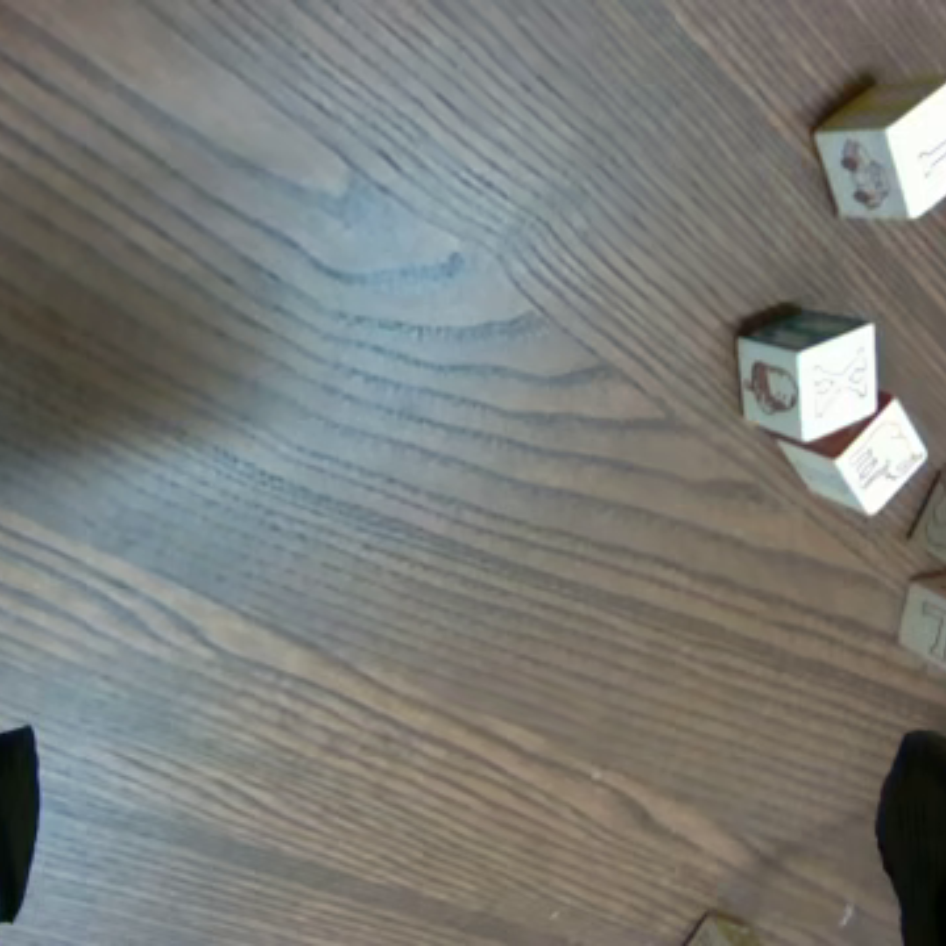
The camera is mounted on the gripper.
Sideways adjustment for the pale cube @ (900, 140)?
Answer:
0.140 meters to the right
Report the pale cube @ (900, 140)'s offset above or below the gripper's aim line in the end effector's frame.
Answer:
0.051 meters up
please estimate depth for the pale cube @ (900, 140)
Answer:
Approximately 0.249 meters
